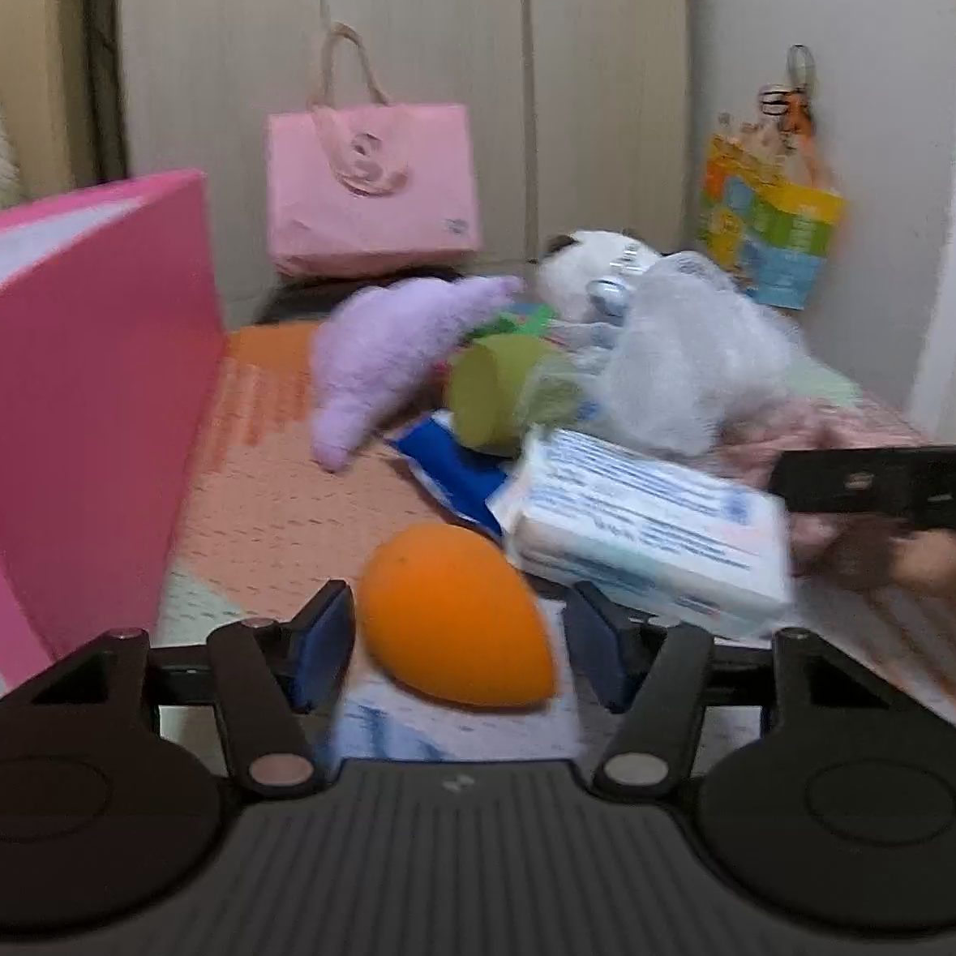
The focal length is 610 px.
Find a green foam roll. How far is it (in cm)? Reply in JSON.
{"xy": [498, 387], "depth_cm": 18.0}
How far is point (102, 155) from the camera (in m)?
0.64
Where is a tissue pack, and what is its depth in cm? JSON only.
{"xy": [652, 529], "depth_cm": 15.3}
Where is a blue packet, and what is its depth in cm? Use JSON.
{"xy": [457, 472], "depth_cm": 19.8}
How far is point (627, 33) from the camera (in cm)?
89.7
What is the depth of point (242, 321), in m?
1.01
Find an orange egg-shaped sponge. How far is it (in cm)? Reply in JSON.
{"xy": [457, 612], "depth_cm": 12.3}
